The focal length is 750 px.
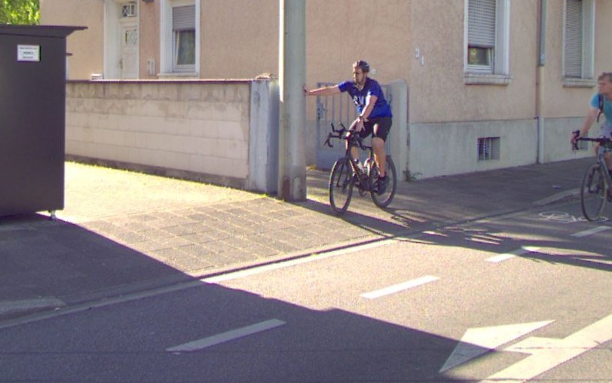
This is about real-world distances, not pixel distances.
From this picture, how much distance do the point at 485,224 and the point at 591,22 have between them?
10668 mm

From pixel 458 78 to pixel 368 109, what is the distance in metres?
4.62

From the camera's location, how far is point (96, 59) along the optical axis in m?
18.0

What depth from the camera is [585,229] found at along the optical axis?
9.25 m

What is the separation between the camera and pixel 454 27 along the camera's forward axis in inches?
527

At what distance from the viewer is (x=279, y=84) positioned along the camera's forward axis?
9972 millimetres

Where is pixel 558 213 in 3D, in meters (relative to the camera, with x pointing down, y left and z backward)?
(0.22, -3.08, -10.26)

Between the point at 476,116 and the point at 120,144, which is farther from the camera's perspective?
the point at 476,116

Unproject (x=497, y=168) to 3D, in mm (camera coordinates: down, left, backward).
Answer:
(-431, -3324, -14271)

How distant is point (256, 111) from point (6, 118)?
383 centimetres

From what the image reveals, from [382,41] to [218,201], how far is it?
5.13 m

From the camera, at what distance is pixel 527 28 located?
15504 mm

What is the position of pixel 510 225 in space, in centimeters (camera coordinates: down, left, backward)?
(35, -228, -931)

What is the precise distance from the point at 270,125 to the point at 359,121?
1173 millimetres

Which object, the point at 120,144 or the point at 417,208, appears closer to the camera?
the point at 417,208

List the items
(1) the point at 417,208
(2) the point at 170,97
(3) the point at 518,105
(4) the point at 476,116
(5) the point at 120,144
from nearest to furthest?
(1) the point at 417,208 → (2) the point at 170,97 → (5) the point at 120,144 → (4) the point at 476,116 → (3) the point at 518,105

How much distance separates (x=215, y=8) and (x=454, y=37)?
15.8 feet

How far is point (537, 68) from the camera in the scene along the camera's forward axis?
52.3 feet

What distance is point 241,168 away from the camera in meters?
10.3

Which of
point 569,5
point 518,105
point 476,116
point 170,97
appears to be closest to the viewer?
point 170,97

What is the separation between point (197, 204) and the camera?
8842mm

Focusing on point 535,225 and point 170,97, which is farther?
point 170,97

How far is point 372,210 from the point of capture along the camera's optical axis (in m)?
9.54
